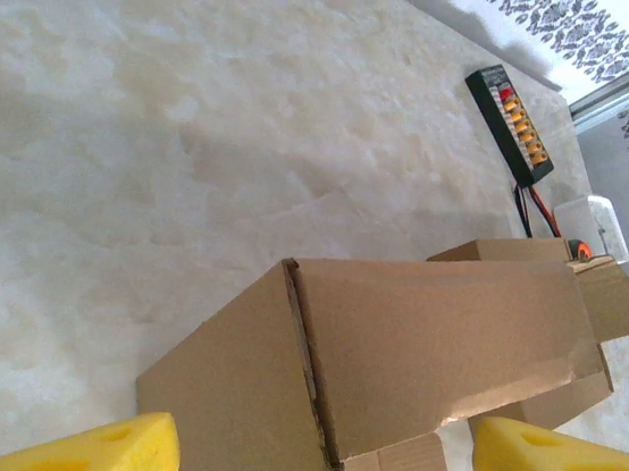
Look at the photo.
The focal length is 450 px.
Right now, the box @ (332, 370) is 17 millimeters from the gripper tips.
